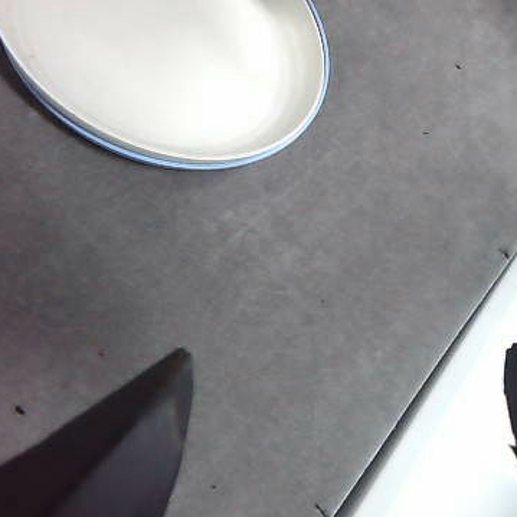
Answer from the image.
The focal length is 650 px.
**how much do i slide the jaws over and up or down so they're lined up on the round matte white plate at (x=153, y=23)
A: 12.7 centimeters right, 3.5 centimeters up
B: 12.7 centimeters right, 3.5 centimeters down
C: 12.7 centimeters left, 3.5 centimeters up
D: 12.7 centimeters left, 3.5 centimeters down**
C

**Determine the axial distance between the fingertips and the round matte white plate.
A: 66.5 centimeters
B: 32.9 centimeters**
B

